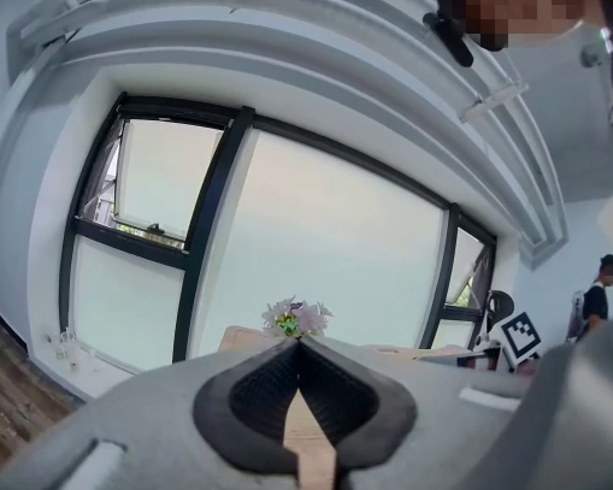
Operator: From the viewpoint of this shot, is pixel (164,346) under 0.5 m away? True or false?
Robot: false
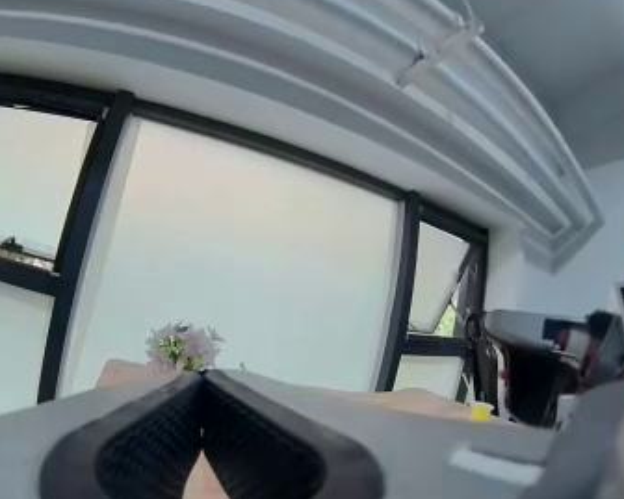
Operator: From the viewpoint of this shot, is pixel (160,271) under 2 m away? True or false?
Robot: true
